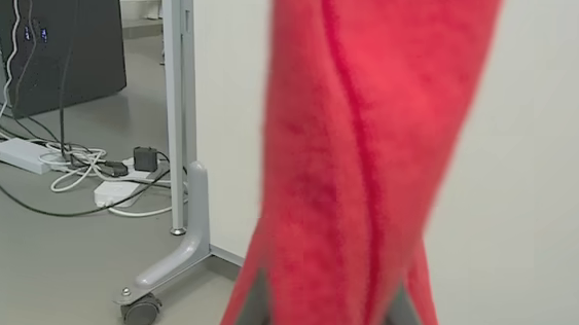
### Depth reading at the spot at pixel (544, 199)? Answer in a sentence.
By my estimate, the spot at pixel (544, 199) is 23.4 inches from the camera.

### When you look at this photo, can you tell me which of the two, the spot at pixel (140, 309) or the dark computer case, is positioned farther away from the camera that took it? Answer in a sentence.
For the spot at pixel (140, 309) versus the dark computer case, the deeper object is the dark computer case.

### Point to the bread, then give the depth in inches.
I can't tell, because I don't see any bread.

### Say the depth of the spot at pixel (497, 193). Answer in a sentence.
By my estimate, the spot at pixel (497, 193) is 24.7 inches from the camera.

